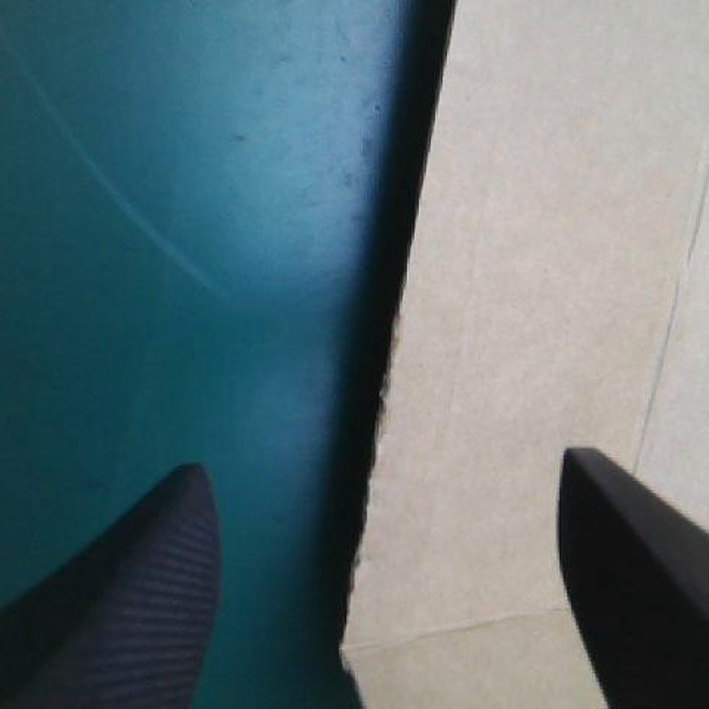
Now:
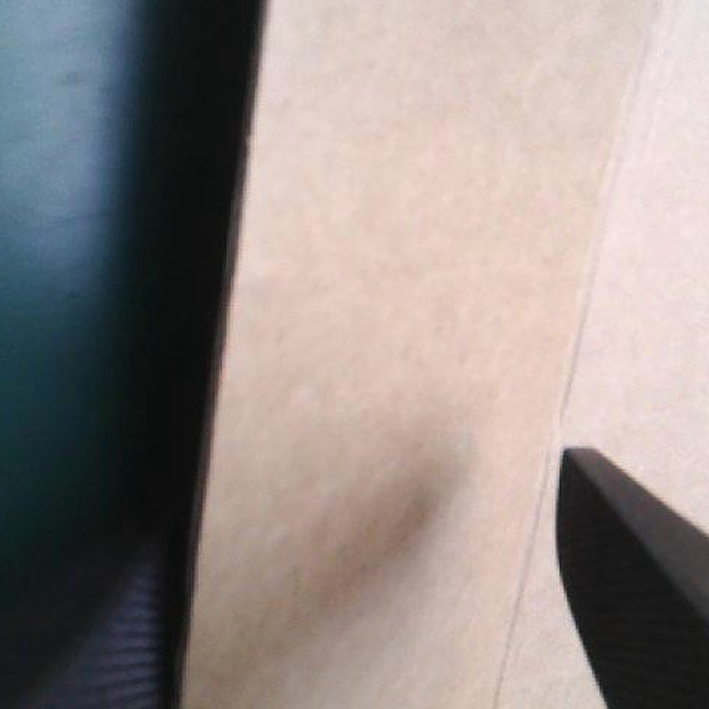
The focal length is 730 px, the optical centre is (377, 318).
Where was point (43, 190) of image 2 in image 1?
[370, 44]
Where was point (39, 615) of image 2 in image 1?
on the gripper
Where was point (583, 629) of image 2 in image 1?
on the gripper
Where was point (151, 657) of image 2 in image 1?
on the gripper
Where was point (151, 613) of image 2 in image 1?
on the gripper
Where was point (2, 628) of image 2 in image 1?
on the gripper
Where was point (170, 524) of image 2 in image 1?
on the gripper
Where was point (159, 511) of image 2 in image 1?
on the gripper
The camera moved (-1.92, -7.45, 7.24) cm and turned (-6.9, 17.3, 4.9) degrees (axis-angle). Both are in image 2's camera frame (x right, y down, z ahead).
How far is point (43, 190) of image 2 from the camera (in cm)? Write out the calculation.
In image 1: (370, 44)
Lens distortion: small
Corrected for the turn = (370, 44) rotated by (6.9, -17.3, -4.9) degrees = (104, -70)
Parallax in y = -70 − 190 = -260 px
Pixels from centre = -70 − 318 = -388 px
Depth = (focal length × move down − pixels from centre × move ahead) / parallax = (730 × (-7.45) − (-388) × 7.24) / (-260) = (-5438.5 − (-2809.12)) / (-260) = -2629.38 / (-260) = 10.1 cm
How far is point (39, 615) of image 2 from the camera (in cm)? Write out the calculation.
In image 1: it moves with the camera, so can't triangulate
Depth by eye ≈ 7.7 cm
